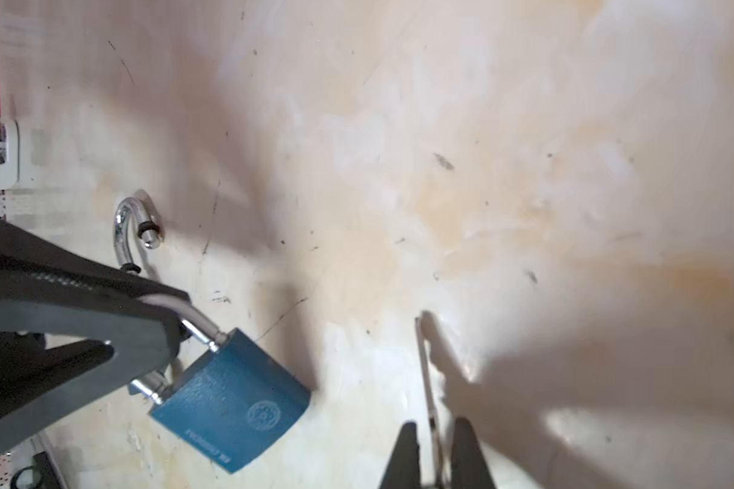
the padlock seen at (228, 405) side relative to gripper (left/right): left
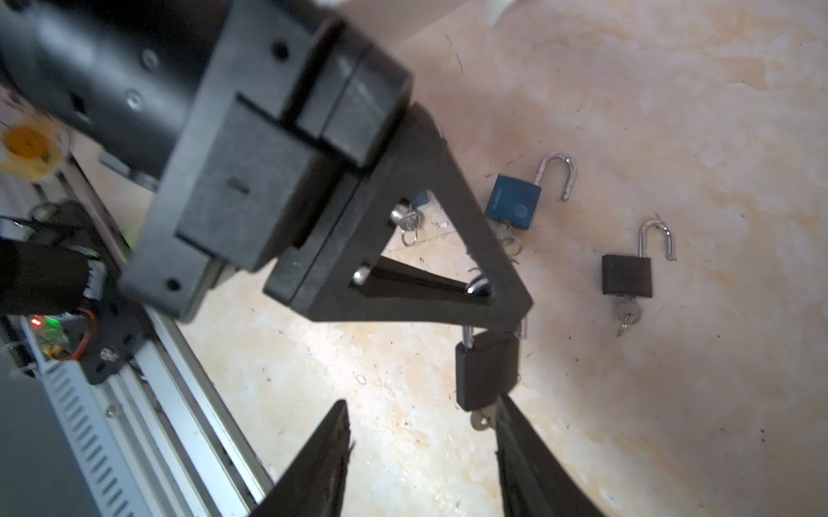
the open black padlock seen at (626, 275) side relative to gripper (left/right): right
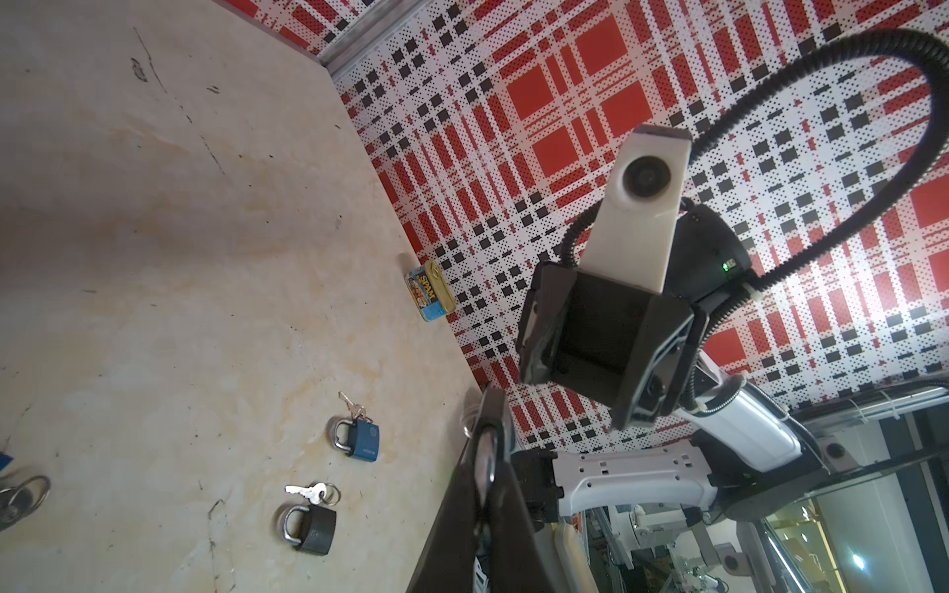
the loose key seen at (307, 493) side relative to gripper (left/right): left
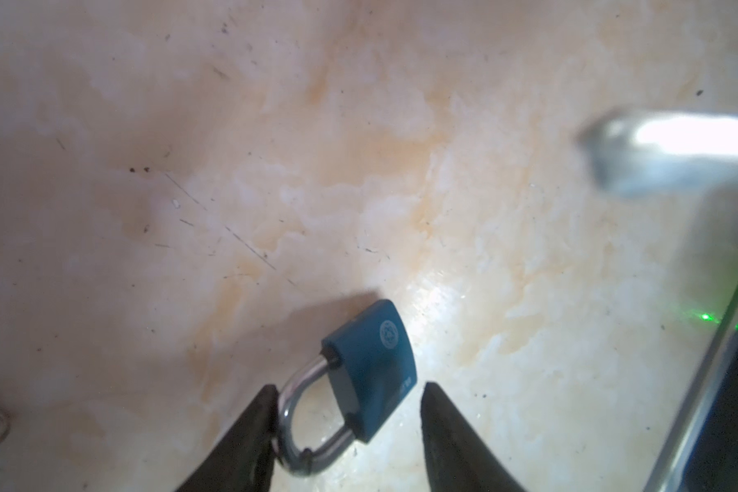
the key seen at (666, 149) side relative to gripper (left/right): right
